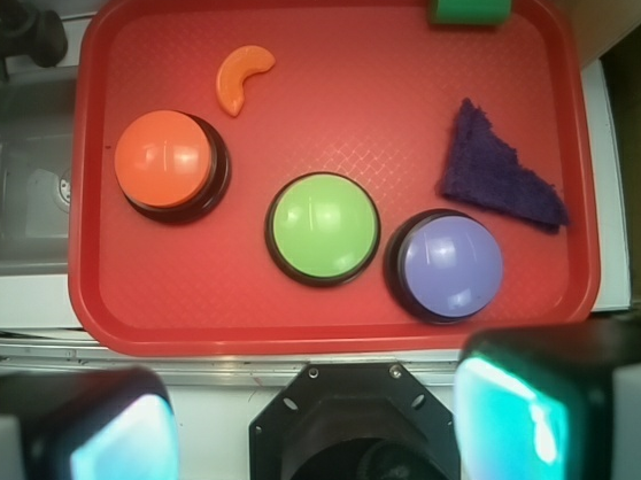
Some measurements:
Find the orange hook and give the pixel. column 244, row 76
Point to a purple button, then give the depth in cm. column 452, row 265, 26.2 cm
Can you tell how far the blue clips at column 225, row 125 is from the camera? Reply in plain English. No blue clips in view, so I can't say.
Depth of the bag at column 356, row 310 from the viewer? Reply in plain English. No bag in view, so I can't say.
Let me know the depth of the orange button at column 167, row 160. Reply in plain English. It's roughly 26.2 cm from the lens.
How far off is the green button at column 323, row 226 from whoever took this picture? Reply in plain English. Roughly 26.2 cm from the viewpoint.
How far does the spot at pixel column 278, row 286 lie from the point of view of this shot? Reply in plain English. I'd estimate 28.8 cm.
